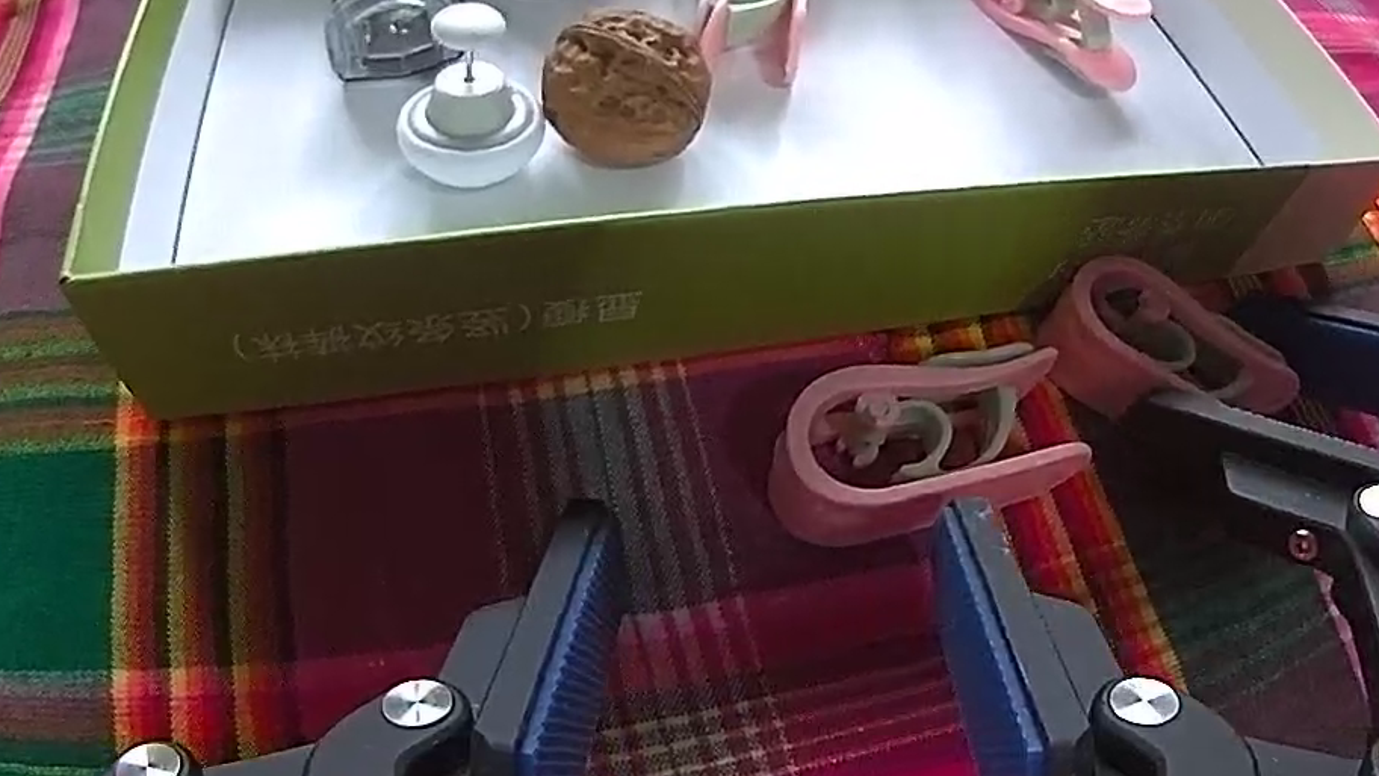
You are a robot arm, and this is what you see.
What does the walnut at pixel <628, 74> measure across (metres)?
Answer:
0.029m.
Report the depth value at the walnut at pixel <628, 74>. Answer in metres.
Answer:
0.154m.
